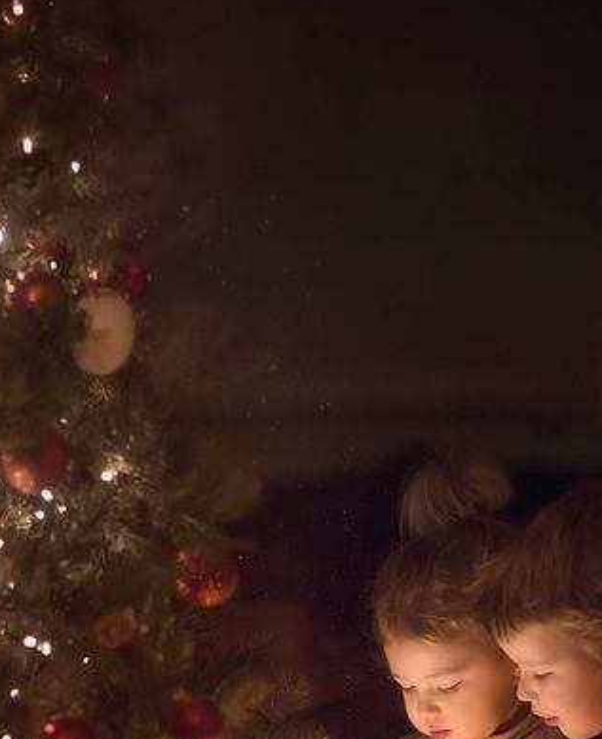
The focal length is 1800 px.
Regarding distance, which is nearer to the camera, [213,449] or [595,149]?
[213,449]

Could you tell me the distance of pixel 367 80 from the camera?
259cm

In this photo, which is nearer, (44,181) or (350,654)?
(44,181)

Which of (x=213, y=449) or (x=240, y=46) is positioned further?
(x=240, y=46)

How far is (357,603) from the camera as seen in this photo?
2422 millimetres

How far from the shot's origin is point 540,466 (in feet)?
7.97

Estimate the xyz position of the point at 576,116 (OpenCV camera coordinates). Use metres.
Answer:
(0.39, -0.36, 2.58)

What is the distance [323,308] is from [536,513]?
469 millimetres

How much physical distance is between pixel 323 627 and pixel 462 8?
0.89 meters

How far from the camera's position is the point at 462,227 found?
2.58 m

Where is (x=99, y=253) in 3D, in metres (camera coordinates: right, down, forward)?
(-0.24, -0.14, 2.13)

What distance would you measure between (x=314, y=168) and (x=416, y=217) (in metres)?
0.16

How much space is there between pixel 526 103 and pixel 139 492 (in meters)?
0.88

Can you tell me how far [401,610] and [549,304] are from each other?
21.7 inches

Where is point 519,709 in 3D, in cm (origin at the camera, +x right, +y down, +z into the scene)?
(27, 43, 226)

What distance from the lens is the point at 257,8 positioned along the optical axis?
2.58m

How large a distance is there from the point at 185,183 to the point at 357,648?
2.21 feet

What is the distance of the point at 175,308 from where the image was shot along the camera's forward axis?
251 cm

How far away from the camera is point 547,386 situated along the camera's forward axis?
8.31 ft

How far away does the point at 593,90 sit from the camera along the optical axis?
2.58m

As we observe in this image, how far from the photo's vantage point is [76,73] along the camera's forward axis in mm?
2085
